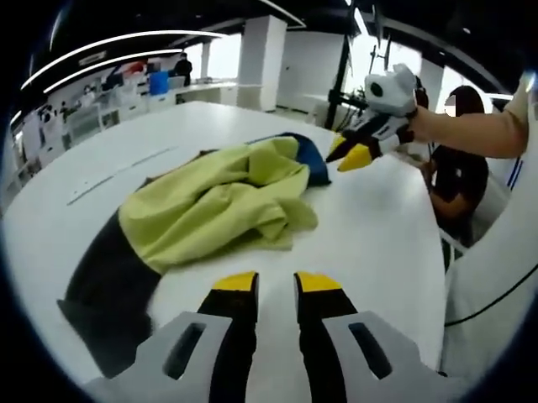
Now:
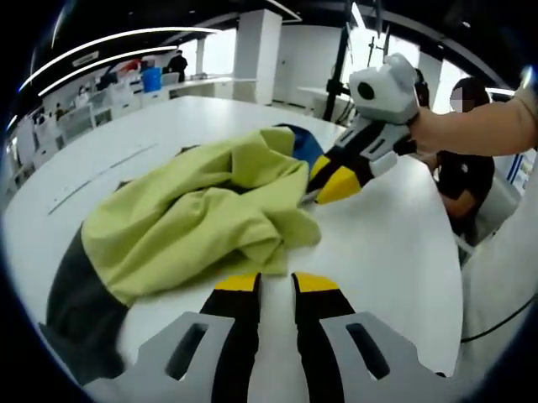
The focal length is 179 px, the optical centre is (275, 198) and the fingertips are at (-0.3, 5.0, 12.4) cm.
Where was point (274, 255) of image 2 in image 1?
[281, 234]
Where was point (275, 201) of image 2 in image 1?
[283, 193]
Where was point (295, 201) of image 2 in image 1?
[298, 194]
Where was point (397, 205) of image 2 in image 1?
[389, 203]
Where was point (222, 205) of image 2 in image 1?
[243, 195]
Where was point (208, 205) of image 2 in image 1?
[232, 195]
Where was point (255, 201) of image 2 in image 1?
[268, 193]
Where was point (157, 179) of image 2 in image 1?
[187, 175]
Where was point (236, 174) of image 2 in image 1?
[252, 173]
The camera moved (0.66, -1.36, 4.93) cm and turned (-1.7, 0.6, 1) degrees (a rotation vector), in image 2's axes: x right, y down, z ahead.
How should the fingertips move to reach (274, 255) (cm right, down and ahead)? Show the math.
In image 1: (281, 234)
Lens distortion: small
Without the rotation = (281, 234) rotated by (1.7, -0.6, -1) degrees = (280, 228)
Disparity in y = 228 - 255 = -27 px
Pixels from centre = 228 - 198 = 30 px
Depth = (focal length · move down - pixels from centre · move ahead) / disparity = (179 · (-1.36) - 30 · 4.93) / (-27) = (-243.44 - 147.9) / (-27) = -391.34 / (-27) = 14.5 cm
Right of the camera ≈ -0.1 cm
Down from the camera ≈ 4.8 cm
From the fingertips = (right, down, depth) - fingertips = (-0.1, 4.8, 14.5) - (-0.3, 5.0, 12.4) = (0.2, -0.2, 2.1) cm
Between the fingers? no
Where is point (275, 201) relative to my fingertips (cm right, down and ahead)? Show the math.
In image 1: (283, 193)
Lens distortion: small
Without the rotation = (283, 193) rotated by (1.7, -0.6, -1) degrees = (281, 188)
Disparity in y = 188 - 201 = -13 px
Pixels from centre = 188 - 198 = -10 px
Depth = (focal length · move down - pixels from centre · move ahead) / disparity = (179 · (-1.36) - (-10) · 4.93) / (-13) = (-243.44 - (-49.3)) / (-13) = -194.14 / (-13) = 14.9 cm
Right of the camera = (x - centre x) · depth / focal length = (275 - 275) · 14.9 / 179 = 0.0 cm
Down from the camera = (y - centre y) · depth / focal length = (201 - 198) · 14.9 / 179 = 0.2 cm
From the fingertips = (right, down, depth) - fingertips = (0.0, 0.2, 14.9) - (-0.3, 5.0, 12.4) = (0.3, -4.8, 2.5) cm
Between the fingers? no
